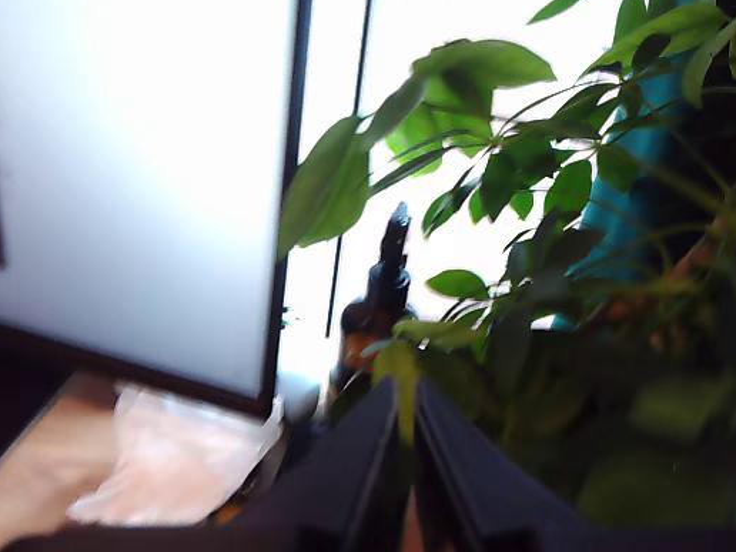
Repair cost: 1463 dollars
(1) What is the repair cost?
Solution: 1463 dollars
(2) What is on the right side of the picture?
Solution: A leafy green plant
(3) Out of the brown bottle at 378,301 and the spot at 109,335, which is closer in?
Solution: the spot at 109,335
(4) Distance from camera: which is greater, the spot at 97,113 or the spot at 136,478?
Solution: the spot at 136,478
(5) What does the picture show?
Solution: A gripper's view of a monitor, a leafy green plant, a dark-topped bottle and a crumpled white bag in front of a bright window.
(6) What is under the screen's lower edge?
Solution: A crumpled white plastic bag
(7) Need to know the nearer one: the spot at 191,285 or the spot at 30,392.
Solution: the spot at 191,285
